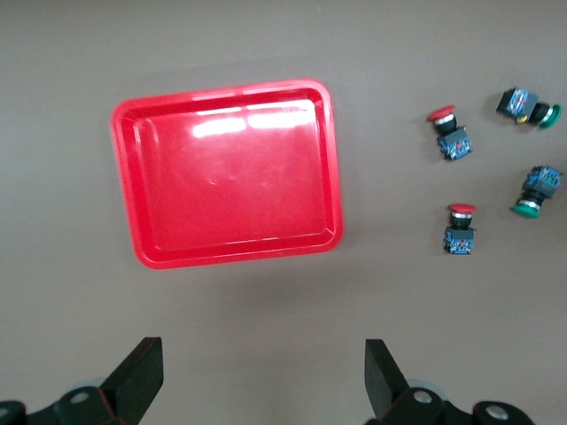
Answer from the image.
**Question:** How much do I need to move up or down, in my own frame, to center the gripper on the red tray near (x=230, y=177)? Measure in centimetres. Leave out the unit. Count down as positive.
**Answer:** -9.0

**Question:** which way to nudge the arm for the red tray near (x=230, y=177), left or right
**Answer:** left

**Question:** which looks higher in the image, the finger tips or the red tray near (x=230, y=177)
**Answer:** the red tray near (x=230, y=177)

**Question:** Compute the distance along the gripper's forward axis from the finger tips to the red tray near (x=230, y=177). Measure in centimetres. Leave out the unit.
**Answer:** 39.3

